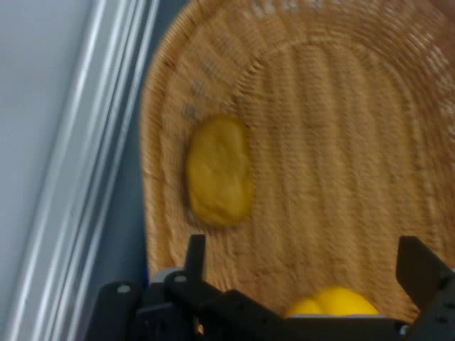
* **the potato at pixel (218, 163) width (real) (centimeters):** 5.2
* **depth at the potato at pixel (218, 163) (centimeters):** 34.2
* **the potato at pixel (218, 163) length (centimeters):** 9.0
* **the oval woven wicker basket at pixel (338, 85) range from camera (centimeters):** 37.9
